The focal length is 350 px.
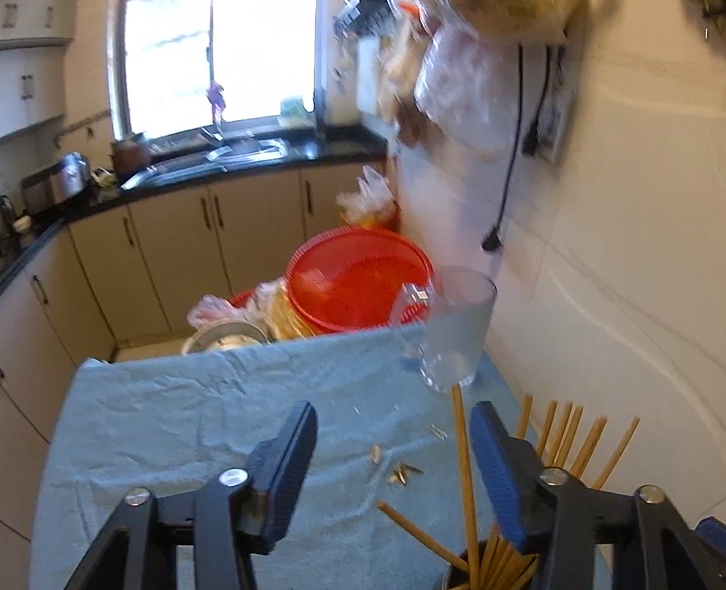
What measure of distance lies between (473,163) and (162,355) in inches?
61.09

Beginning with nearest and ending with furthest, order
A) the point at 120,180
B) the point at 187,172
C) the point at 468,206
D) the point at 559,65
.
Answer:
the point at 559,65
the point at 468,206
the point at 187,172
the point at 120,180

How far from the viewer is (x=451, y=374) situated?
44.0 cm

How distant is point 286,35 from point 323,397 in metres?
1.807

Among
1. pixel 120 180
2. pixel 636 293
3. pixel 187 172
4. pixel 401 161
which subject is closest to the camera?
pixel 636 293

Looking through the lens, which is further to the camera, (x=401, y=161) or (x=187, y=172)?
(x=187, y=172)

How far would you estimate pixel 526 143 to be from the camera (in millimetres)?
456

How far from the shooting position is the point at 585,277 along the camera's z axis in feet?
1.346

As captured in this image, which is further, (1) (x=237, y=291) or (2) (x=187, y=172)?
(1) (x=237, y=291)

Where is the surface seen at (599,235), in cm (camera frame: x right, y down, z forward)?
(30.6, -8.4, 37.2)

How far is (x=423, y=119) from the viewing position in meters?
0.849

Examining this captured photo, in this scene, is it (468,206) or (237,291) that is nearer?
(468,206)

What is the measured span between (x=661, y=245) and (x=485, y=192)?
40.5 centimetres

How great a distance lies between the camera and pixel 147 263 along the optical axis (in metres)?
1.304

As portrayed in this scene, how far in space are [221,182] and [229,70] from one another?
79.9 centimetres

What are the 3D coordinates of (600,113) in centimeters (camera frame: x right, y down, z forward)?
(29.3, -24.1, 32.0)

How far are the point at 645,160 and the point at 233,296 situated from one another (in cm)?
153.1

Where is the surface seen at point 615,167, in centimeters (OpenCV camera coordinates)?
(30.3, -16.5, 32.1)

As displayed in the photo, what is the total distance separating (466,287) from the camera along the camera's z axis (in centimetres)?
40.2

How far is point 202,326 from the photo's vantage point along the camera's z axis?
0.829 meters

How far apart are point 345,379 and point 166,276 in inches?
49.29

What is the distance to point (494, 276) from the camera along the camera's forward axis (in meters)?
0.661

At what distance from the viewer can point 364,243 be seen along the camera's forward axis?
0.911m
